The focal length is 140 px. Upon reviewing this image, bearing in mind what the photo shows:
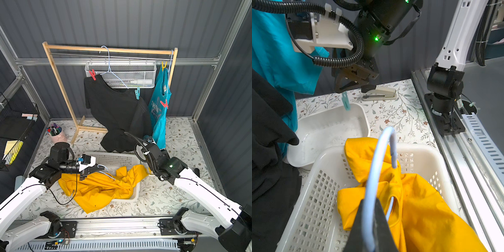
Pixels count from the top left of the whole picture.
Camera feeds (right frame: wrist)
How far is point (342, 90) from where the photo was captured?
30.0cm

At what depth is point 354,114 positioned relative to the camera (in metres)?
0.503

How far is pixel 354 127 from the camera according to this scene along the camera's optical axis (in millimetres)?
496

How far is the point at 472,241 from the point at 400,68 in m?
0.669

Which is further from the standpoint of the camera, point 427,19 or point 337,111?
point 427,19

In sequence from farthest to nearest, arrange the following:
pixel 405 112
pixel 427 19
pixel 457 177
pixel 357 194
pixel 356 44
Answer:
1. pixel 427 19
2. pixel 405 112
3. pixel 457 177
4. pixel 357 194
5. pixel 356 44

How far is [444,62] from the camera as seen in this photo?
0.384 meters

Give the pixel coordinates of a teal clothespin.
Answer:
(346,102)

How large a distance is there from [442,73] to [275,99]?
415 mm

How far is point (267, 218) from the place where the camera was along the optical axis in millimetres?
300

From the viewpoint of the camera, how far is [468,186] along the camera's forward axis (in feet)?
1.079

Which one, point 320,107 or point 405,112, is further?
point 320,107

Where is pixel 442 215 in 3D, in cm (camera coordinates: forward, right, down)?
(20.1, 8.8, 11.6)

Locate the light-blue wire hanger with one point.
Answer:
(377, 156)

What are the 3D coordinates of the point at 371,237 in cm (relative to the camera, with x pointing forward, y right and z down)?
(6.3, -0.3, 4.7)

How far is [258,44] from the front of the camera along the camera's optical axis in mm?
262

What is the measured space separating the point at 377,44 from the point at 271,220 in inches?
15.82

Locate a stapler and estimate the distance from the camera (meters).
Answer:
[379, 94], 0.590 meters

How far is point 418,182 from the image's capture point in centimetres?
27.5
